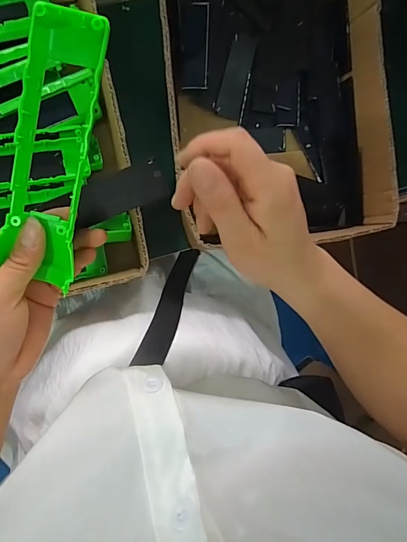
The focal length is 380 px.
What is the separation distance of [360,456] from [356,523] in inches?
1.68

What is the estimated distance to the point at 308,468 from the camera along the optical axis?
226 mm

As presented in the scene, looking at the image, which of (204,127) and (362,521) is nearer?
(362,521)

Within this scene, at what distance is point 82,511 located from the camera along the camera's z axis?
0.190m

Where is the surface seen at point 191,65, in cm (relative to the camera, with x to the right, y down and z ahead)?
(-1.5, -23.0, 40.8)

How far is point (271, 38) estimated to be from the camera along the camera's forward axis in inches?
17.31

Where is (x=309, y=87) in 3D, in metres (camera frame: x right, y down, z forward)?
(0.125, -0.222, 0.459)

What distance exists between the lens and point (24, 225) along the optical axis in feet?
0.735

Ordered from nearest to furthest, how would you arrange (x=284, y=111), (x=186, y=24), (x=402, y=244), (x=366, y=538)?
1. (x=366, y=538)
2. (x=186, y=24)
3. (x=284, y=111)
4. (x=402, y=244)

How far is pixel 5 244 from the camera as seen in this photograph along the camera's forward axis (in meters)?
0.222

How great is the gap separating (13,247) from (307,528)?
0.718ft

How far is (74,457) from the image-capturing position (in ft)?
0.676

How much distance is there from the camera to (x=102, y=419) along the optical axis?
0.727ft

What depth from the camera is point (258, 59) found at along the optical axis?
1.447ft

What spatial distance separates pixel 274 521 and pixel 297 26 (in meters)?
0.489

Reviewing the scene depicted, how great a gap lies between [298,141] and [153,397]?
14.22 inches

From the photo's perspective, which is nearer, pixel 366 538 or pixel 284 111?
pixel 366 538

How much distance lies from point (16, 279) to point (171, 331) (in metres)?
0.162

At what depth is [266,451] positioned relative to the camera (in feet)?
0.766

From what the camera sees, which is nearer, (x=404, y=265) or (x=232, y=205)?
(x=232, y=205)

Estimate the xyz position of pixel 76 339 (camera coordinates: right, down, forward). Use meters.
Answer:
(-0.126, 0.066, 0.364)

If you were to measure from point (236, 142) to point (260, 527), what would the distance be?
0.650 ft

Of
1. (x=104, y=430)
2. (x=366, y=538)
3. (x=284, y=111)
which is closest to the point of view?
(x=366, y=538)
